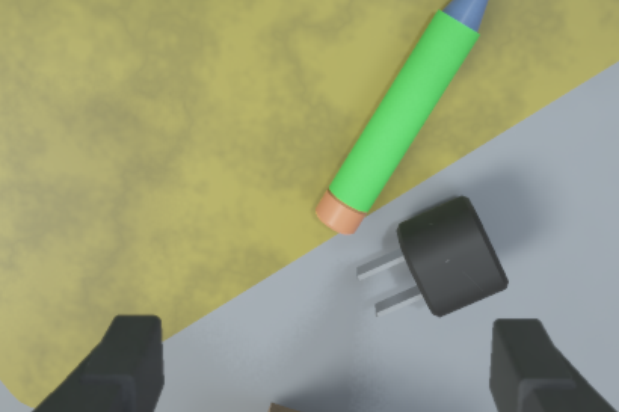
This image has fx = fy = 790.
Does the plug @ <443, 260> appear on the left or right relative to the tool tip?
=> right
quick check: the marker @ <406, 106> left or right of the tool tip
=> right
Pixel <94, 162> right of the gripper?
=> No.
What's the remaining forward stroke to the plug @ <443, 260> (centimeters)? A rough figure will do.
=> 8
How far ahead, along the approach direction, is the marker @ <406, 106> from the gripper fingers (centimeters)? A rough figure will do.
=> 10
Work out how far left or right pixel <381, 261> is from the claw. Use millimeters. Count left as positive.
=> -15
